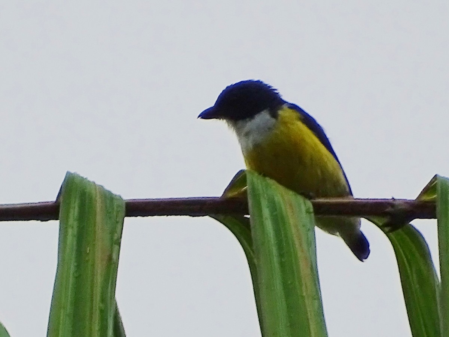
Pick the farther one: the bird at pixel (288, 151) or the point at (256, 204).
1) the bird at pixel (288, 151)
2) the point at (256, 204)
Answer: 1
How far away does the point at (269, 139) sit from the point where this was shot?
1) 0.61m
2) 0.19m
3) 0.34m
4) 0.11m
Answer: 3
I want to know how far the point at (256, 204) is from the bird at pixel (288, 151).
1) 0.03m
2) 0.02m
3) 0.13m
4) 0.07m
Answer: 3
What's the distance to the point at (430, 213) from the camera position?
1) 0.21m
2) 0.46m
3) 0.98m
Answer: 1
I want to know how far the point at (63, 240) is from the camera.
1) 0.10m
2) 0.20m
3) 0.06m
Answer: 2
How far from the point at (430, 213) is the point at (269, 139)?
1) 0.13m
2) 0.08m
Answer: 1
